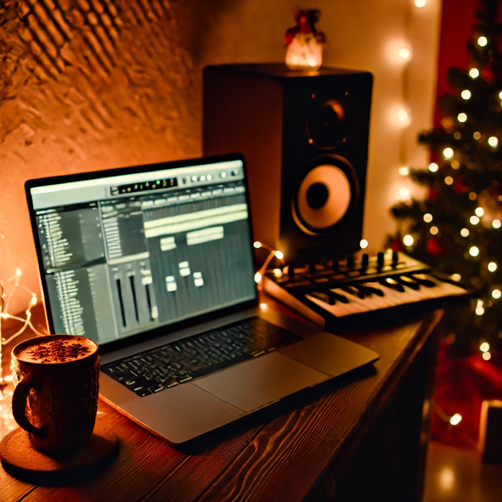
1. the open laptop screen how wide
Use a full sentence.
To fit around the open laptop screen, the fingers should spread 0.265 metres.
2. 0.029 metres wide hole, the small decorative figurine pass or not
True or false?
False
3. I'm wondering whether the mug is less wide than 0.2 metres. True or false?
True
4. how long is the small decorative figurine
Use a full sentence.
Measured along its longest side, the small decorative figurine is about 0.091 metres.
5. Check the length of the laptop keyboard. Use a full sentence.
The overall length of the laptop keyboard works out to 0.225 metres.
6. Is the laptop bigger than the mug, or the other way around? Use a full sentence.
In actual size, the bigger of the mug and the laptop is the laptop.
